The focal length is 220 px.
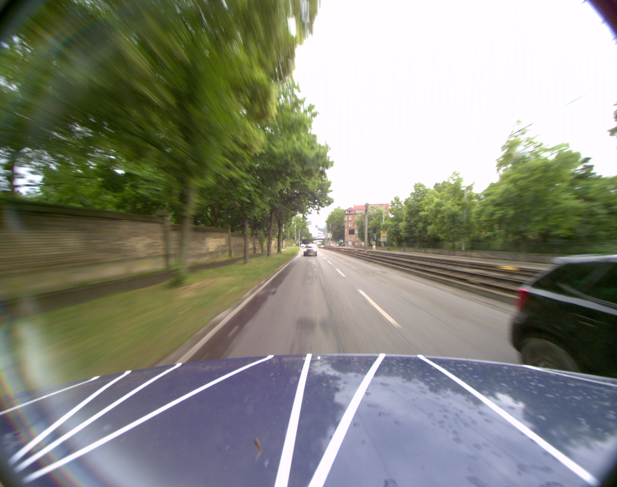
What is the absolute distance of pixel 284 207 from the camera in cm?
2079

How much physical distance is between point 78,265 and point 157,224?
3.78 metres

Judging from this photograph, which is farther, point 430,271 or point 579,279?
point 430,271

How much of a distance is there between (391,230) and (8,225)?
51.2 metres

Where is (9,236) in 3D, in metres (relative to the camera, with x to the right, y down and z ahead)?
(-7.49, -0.22, 5.40)

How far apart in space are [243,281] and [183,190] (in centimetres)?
378

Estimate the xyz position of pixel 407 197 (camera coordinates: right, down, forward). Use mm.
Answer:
(18440, -9214, 41038)

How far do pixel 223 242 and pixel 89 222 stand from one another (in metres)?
11.2

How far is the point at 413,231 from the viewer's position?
4114 centimetres

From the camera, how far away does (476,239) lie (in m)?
32.7

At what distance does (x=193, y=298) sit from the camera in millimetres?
6140

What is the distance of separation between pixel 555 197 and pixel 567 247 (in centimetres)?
657

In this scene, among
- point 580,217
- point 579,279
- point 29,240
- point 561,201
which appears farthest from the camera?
point 580,217

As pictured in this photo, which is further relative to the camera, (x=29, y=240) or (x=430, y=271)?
(x=430, y=271)

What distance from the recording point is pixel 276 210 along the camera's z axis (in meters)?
21.7

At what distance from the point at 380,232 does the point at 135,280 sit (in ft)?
190

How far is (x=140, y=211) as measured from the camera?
78.0 feet

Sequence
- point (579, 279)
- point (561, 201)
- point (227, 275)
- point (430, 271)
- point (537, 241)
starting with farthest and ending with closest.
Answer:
point (537, 241) > point (561, 201) > point (430, 271) > point (227, 275) > point (579, 279)

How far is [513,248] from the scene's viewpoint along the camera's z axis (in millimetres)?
27427

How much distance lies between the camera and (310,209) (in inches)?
1165

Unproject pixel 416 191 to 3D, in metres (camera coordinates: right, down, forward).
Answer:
(19.82, -10.06, 40.26)

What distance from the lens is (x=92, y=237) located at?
7.46 m

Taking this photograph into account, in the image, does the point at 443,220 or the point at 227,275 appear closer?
the point at 227,275
